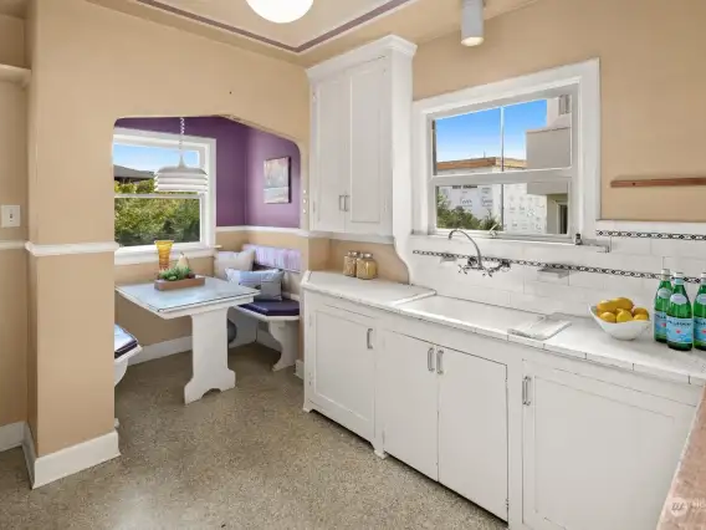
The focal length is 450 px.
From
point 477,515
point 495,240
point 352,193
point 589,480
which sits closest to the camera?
point 589,480

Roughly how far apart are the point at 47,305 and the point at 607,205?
2.88 meters

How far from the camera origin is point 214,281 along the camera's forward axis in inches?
164

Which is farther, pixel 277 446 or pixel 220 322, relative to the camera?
pixel 220 322

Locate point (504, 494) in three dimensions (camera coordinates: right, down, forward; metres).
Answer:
(0.68, 1.03, 2.00)

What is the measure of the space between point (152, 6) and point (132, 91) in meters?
0.47

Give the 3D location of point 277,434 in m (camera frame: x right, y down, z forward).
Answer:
(-0.48, 1.08, 2.89)

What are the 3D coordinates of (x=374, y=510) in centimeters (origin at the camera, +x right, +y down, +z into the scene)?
(11, 118, 216)

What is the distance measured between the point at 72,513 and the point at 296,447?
1.14 meters

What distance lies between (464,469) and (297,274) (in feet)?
8.58

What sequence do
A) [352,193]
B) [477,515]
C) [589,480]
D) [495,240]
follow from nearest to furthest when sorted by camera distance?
[589,480] < [477,515] < [495,240] < [352,193]

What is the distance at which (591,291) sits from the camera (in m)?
2.16

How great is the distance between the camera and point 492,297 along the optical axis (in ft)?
8.40

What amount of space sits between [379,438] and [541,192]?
1674 mm

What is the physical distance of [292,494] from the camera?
230cm

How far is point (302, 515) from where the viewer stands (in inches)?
84.3

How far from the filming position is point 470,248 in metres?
2.68

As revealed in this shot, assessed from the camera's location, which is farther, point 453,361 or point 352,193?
point 352,193

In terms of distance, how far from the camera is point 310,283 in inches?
123

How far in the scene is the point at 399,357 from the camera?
2471mm

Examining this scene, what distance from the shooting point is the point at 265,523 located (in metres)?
2.10

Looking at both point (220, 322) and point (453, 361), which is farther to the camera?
point (220, 322)

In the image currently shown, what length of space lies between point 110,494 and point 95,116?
6.54ft
